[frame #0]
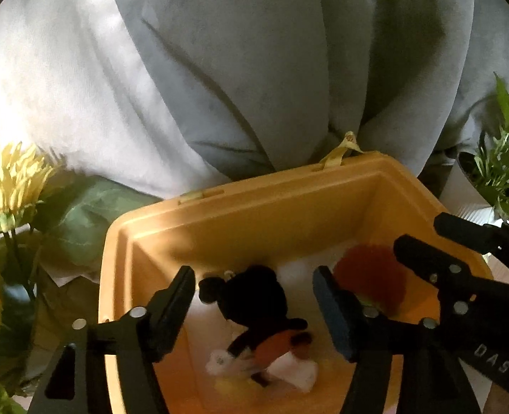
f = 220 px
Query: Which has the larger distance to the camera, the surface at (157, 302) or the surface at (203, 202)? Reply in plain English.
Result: Of the surface at (157, 302) and the surface at (203, 202), the more remote from the camera is the surface at (203, 202).
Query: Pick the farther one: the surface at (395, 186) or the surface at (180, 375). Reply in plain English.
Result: Comparing how far the surface at (395, 186) and the surface at (180, 375) are from the camera, the farther is the surface at (395, 186).
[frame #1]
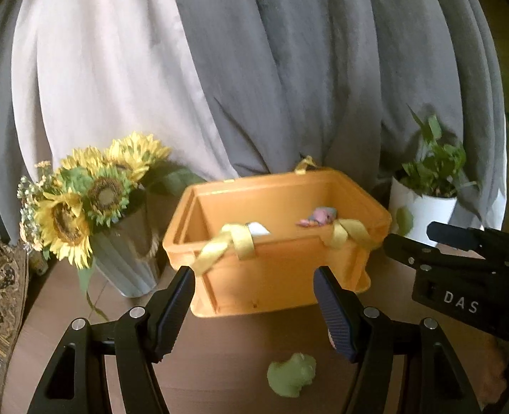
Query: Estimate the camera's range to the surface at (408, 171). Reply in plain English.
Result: Measured from the camera, the surface at (408, 171) is 12.6 inches away.
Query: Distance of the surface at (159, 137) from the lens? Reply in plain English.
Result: Relative to the camera, the surface at (159, 137) sits at a depth of 14.2 inches.
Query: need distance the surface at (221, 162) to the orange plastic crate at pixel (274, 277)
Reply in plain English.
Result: Measured in 3D, the distance from the surface at (221, 162) to the orange plastic crate at pixel (274, 277) is 10.2 inches.
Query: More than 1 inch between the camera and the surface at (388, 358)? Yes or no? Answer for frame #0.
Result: yes
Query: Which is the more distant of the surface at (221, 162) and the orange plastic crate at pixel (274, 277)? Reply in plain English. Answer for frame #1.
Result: In terms of distance to the camera, between the surface at (221, 162) and the orange plastic crate at pixel (274, 277) the larger belongs to the surface at (221, 162).
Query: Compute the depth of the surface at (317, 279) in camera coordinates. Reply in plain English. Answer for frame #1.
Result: The surface at (317, 279) lies at roughly 4.0 inches from the camera.
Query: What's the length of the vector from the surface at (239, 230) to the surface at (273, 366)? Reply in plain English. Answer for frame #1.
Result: Measured in 3D, the distance from the surface at (239, 230) to the surface at (273, 366) is 6.7 inches.
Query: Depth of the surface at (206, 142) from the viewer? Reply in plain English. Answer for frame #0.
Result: The scene depth at the surface at (206, 142) is 9.6 inches.
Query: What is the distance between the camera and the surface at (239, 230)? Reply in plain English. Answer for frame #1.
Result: Measured from the camera, the surface at (239, 230) is 9.2 inches away.
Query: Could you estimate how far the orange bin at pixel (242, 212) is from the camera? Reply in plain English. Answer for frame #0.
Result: The distance between the camera and the orange bin at pixel (242, 212) comes out to 7.3 inches.
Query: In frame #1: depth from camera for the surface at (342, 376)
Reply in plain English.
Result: Measured from the camera, the surface at (342, 376) is 7.7 inches away.
